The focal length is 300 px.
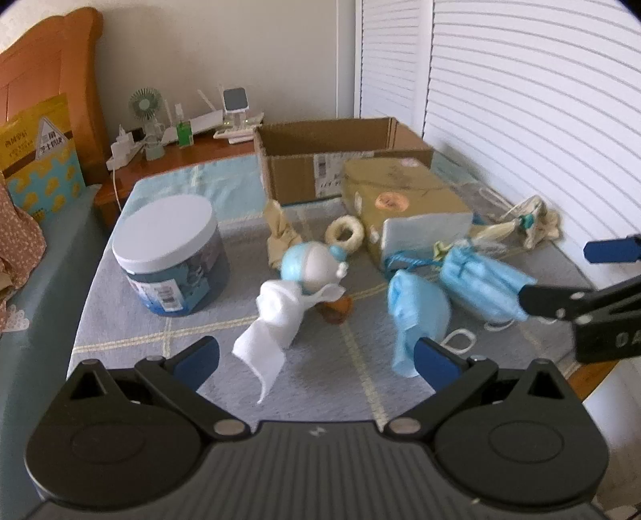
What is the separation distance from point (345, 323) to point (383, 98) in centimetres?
77.2

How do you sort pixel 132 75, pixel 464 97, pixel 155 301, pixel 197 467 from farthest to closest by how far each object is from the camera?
pixel 132 75
pixel 464 97
pixel 155 301
pixel 197 467

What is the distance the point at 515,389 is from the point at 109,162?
941 millimetres

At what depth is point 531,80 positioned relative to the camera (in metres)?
0.267

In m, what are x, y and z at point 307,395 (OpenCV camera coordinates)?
(-0.007, 0.086, 0.191)

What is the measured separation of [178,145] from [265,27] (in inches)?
19.24

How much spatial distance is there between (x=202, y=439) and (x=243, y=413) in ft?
0.453

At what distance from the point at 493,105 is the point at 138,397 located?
0.534 metres

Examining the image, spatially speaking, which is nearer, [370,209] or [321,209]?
[370,209]

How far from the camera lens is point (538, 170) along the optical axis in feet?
1.045

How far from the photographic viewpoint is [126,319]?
0.241m

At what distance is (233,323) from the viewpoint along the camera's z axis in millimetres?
238

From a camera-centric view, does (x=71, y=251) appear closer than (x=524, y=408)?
No

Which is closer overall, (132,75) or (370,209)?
(370,209)

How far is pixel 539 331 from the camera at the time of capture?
0.687 feet

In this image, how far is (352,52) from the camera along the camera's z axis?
2.707ft

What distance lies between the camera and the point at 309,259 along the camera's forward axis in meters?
0.228

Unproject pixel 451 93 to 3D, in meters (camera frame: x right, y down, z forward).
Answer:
(0.250, -0.330, 0.445)

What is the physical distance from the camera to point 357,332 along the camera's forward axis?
22.9 cm

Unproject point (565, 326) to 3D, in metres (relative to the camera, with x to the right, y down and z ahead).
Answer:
(0.237, 0.055, 0.208)

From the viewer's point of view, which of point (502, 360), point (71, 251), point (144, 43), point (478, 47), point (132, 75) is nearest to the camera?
point (502, 360)

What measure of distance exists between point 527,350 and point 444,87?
0.495m

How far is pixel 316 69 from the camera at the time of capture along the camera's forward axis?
2.836 feet
